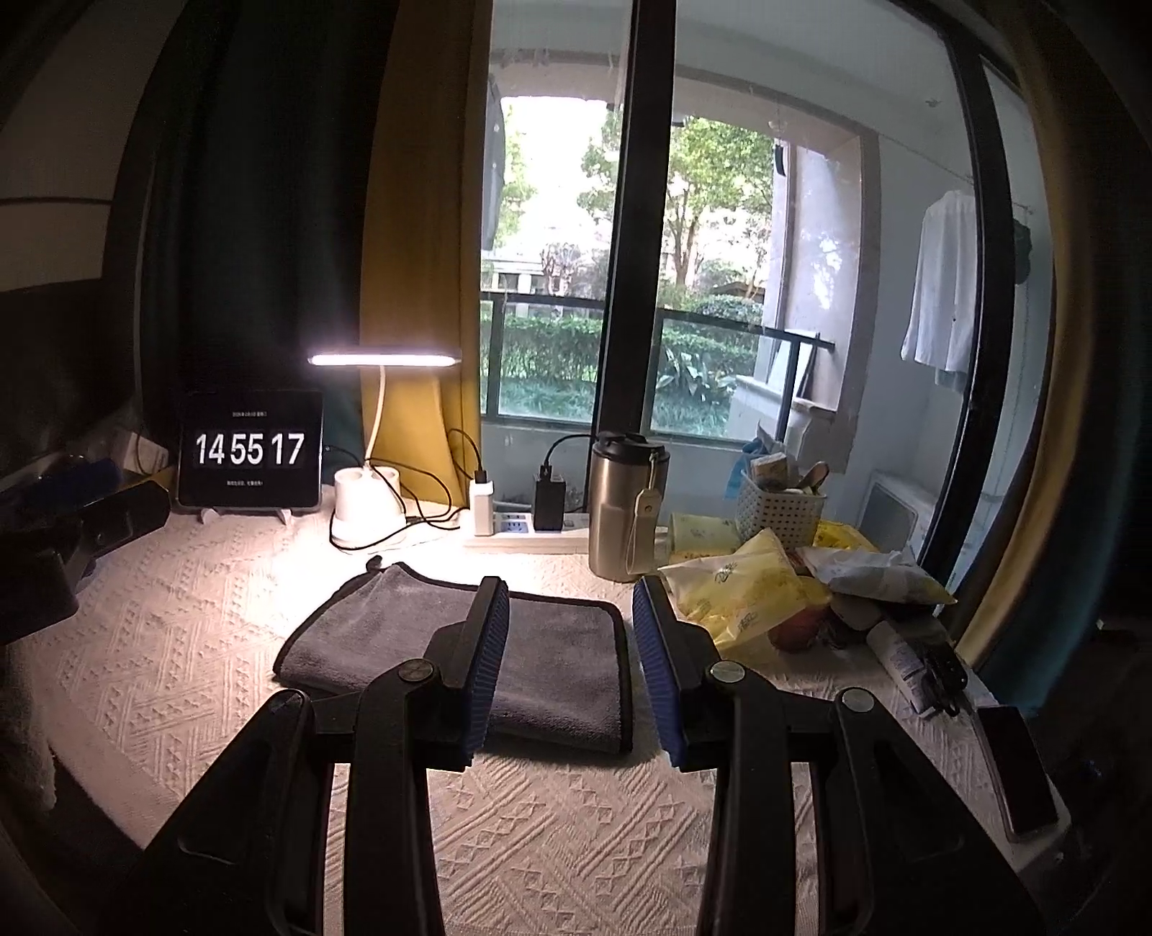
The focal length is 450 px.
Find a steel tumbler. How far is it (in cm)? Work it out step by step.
Position in the image: (625, 505)
Endpoints: (617, 583), (633, 434)
Span in the image = sqrt((633 - 617)^2 + (583 - 434)^2) = 150 px
Real span ≈ 17.2 cm
Distance = focal length * real span / span in the image = 450 * 17.2 / 150 = 51.6 cm
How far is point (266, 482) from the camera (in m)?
0.535
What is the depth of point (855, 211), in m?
1.637
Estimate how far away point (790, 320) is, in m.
2.302
